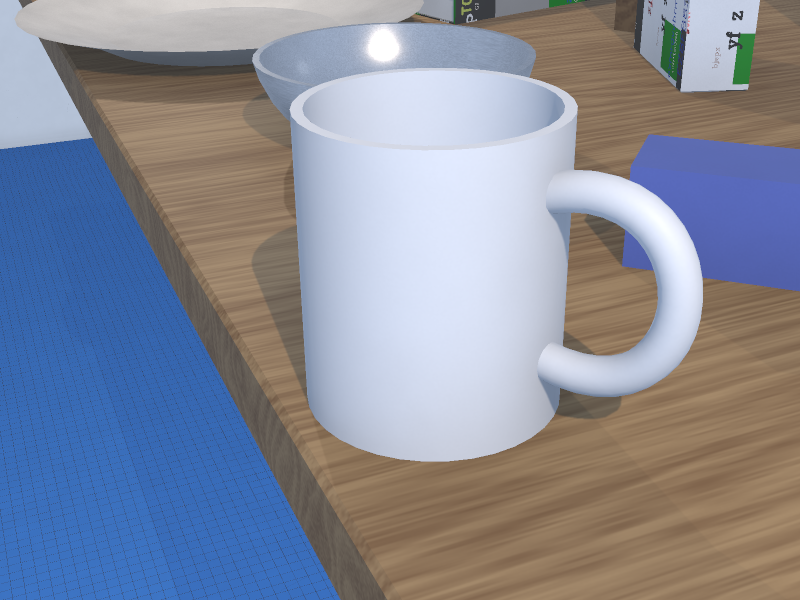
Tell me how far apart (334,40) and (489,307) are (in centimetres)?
30.3

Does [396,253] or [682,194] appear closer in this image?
[396,253]

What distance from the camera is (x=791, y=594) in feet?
0.72

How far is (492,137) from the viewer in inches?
11.34

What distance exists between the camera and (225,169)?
454 mm

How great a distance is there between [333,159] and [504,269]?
46 mm

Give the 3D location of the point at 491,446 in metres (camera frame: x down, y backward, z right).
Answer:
(0.036, -0.263, 0.023)

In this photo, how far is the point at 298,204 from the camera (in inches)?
10.14

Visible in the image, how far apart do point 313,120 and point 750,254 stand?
15.7 cm

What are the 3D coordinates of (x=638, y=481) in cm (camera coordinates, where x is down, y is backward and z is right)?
(4.3, -25.4, 5.7)

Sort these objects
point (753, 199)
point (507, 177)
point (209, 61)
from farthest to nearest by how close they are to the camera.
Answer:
point (209, 61), point (753, 199), point (507, 177)

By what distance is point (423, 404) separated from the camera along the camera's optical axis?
0.26 m

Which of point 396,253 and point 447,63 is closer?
point 396,253

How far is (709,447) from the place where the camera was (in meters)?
0.27

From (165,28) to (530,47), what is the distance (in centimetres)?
30.2

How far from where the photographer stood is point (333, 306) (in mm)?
254

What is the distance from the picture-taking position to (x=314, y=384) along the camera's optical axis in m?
0.28
